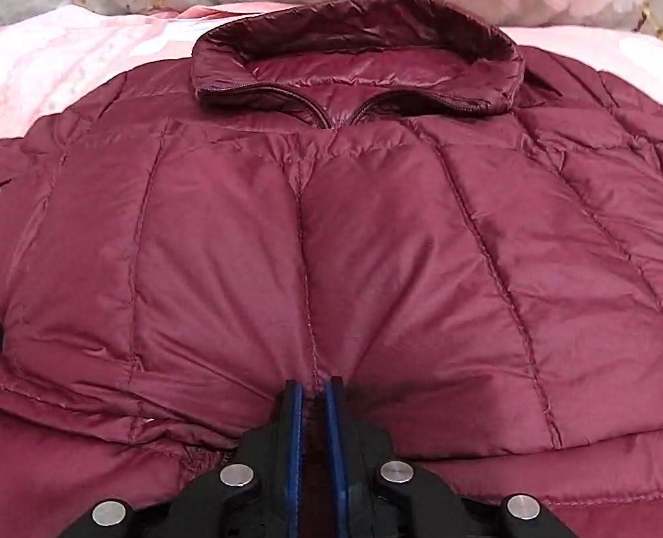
Camera-to-jacket at (437, 260) range?
A: 0.07 m B: 0.25 m C: 0.13 m
=> C: 0.13 m
How far does the camera sit from the spot at pixel (275, 355)?
A: 0.12 m B: 0.08 m
=> A: 0.12 m
When you look at this photo, can you tell me which of the two, the spot at pixel (125, 396) or the spot at pixel (41, 250), is positioned farther away from the camera that took it?
A: the spot at pixel (125, 396) B: the spot at pixel (41, 250)
=> B: the spot at pixel (41, 250)
Distance of the spot at pixel (529, 342) from the lens?
A: 0.11 m B: 0.05 m C: 0.22 m
=> A: 0.11 m
Estimate the distance that separates the jacket at (437, 260) and the spot at pixel (355, 390).
A: 0.05 m B: 0.11 m C: 0.24 m D: 0.02 m
=> A: 0.05 m
Range to the spot at pixel (355, 390)?
A: 0.07 m B: 0.11 m
=> B: 0.11 m
How far are the spot at pixel (511, 295) and the spot at pixel (125, 396) from each other?
A: 0.12 m B: 0.21 m C: 0.07 m D: 0.04 m
=> A: 0.12 m
